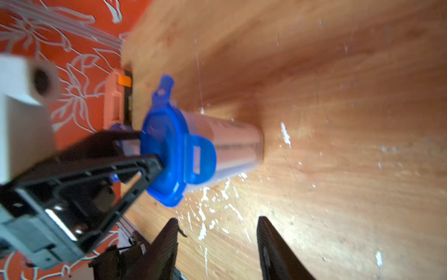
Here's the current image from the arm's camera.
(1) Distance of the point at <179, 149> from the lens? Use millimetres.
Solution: Its depth is about 121 mm.
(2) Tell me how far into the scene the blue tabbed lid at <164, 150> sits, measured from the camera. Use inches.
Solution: Depth: 5.3 in.
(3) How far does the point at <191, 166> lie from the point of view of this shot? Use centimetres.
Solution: Roughly 11.8 cm.
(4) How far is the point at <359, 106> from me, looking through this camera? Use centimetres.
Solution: Estimated at 15.8 cm.
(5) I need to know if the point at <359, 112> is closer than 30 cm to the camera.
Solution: yep
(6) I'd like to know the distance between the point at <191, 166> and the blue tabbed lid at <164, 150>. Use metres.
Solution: 0.033 m
